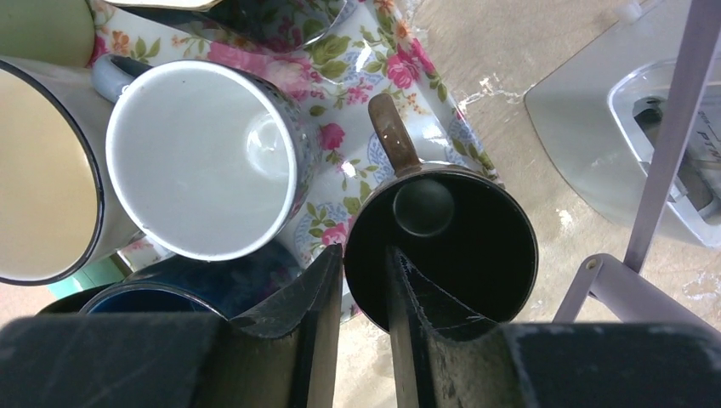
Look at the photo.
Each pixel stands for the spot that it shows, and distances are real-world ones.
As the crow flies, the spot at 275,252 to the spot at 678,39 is 19.9cm.
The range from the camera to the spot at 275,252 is 21.1cm.
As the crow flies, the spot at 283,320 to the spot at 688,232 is 15.7cm.
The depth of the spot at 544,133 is 18.9cm.
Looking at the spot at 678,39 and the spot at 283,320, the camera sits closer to the spot at 283,320.
